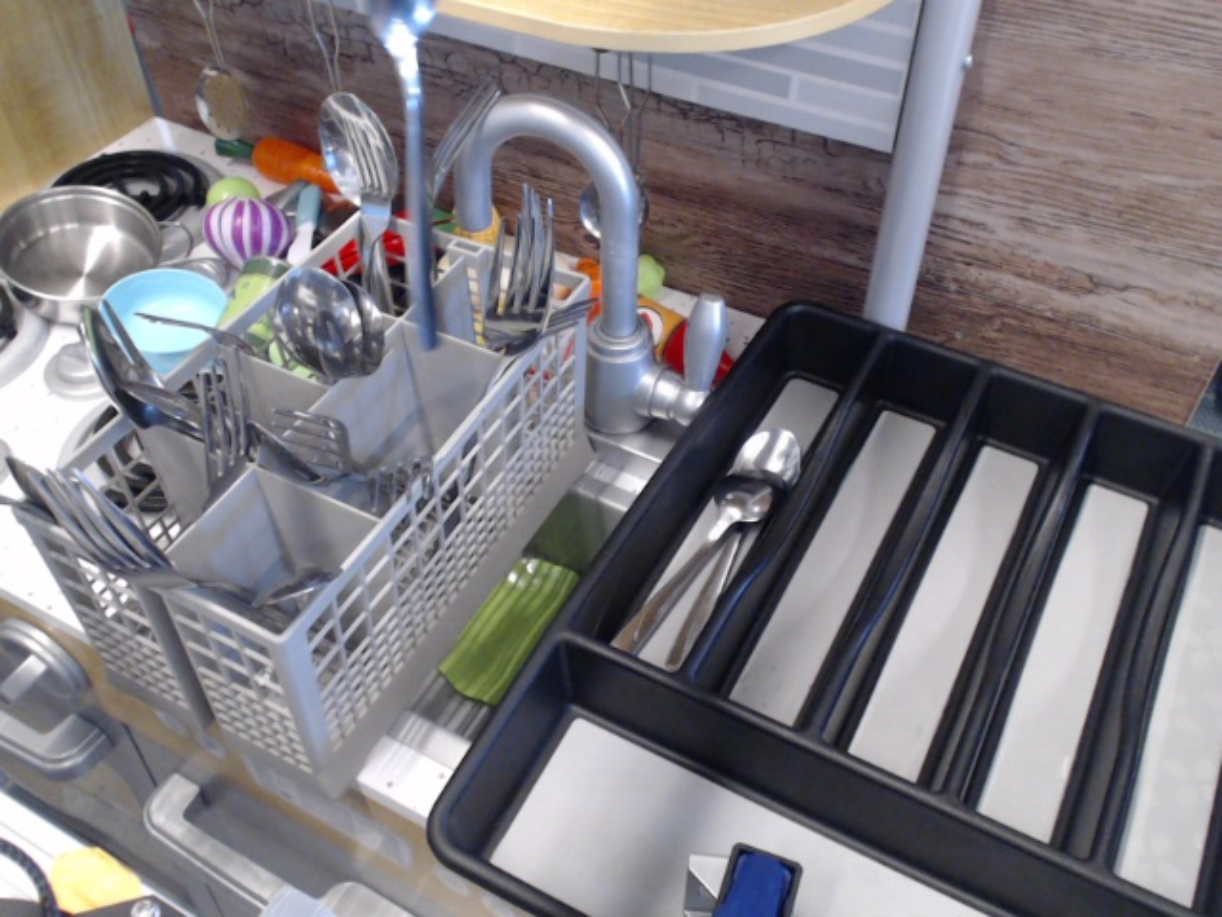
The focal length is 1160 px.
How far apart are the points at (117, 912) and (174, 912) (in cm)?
1.4
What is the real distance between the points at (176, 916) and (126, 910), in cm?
1.2
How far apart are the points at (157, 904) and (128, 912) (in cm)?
0.7
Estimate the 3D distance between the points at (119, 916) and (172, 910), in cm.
1.2
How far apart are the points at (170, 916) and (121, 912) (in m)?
0.012
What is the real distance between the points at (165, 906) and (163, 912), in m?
0.001
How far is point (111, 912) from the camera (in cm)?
27.5
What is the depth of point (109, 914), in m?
0.275
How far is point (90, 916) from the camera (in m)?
0.274
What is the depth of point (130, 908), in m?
0.276
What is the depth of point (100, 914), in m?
0.275
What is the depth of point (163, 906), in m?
0.276
